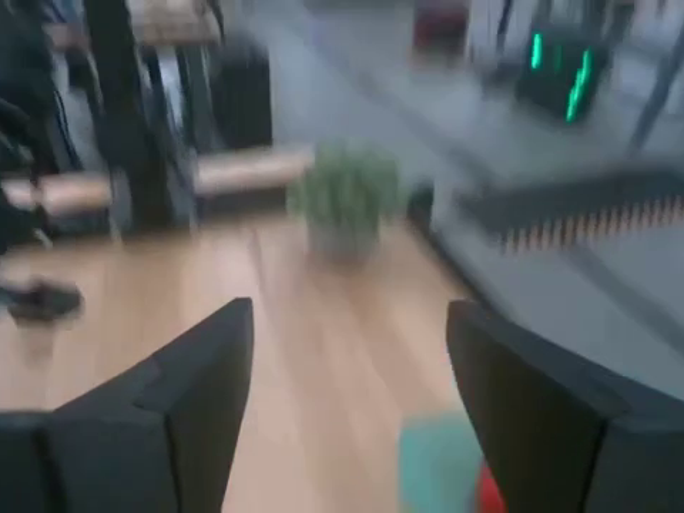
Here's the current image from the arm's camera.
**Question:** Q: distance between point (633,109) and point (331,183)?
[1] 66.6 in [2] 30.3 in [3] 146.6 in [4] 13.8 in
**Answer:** [3]

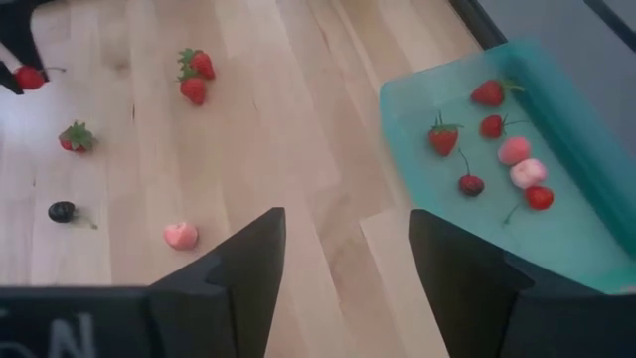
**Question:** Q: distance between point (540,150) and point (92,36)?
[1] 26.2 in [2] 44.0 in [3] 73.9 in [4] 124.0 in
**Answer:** [1]

